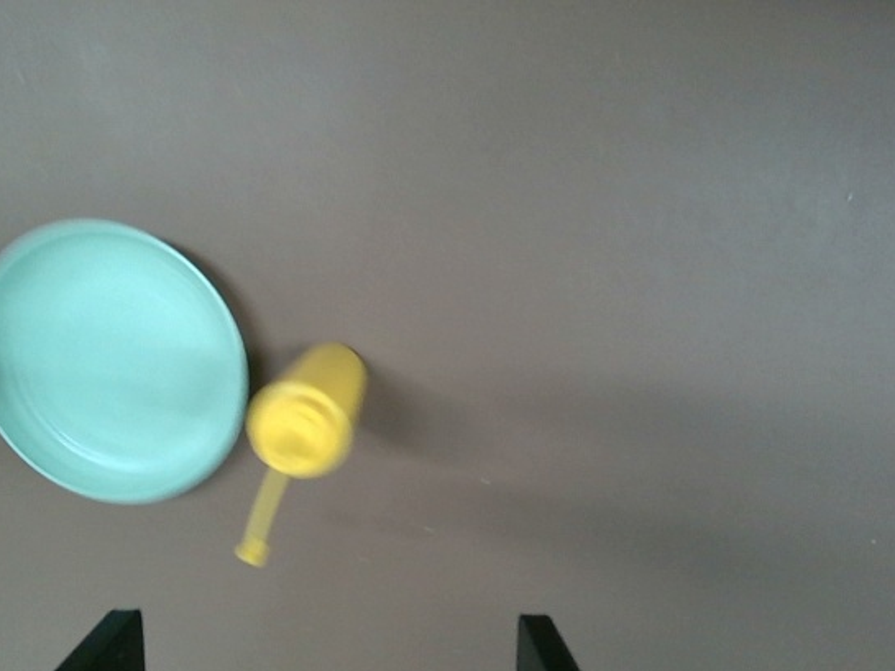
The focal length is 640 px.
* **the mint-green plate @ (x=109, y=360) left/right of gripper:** left
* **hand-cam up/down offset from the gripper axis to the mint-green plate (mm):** up: 51
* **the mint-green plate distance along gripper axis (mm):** 306
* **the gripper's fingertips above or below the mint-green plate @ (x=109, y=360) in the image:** below
